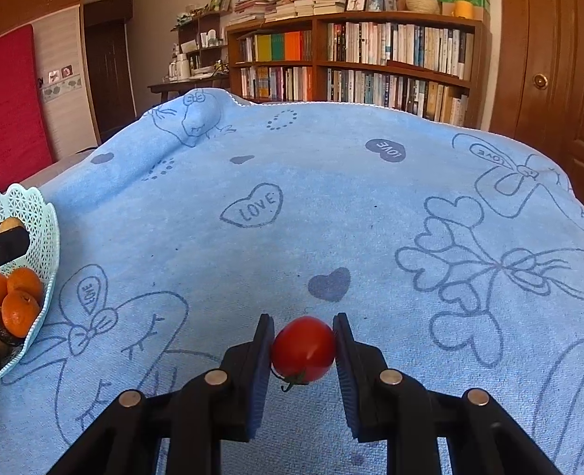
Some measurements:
From where this photo was taken, how far away is the red tomato at pixel (x=304, y=348) in m? Answer in JSON.
Answer:
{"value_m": 0.102}
What is the depth value of the blue towel at pixel (x=353, y=220) in m? Answer in JSON.
Answer:
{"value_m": 0.277}
What's the distance from my viewpoint to the spot at (x=180, y=167) in m? Answer in JSON.
Answer:
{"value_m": 0.379}
depth check: the spot at (x=242, y=107) vs the spot at (x=532, y=293), which is farther
Answer in JSON.
Answer:
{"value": "spot at (x=242, y=107)"}
Is the spot at (x=513, y=114) set back farther from the camera than the spot at (x=137, y=284)? Answer in JSON.
Answer:
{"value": true}
Work out how far the spot at (x=56, y=268) is from the camera's viewpoint. Answer in m. Answer in JSON.
Answer:
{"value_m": 0.177}
How far does the camera sit from the spot at (x=404, y=141) in m? Answer in JSON.
Answer:
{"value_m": 0.437}
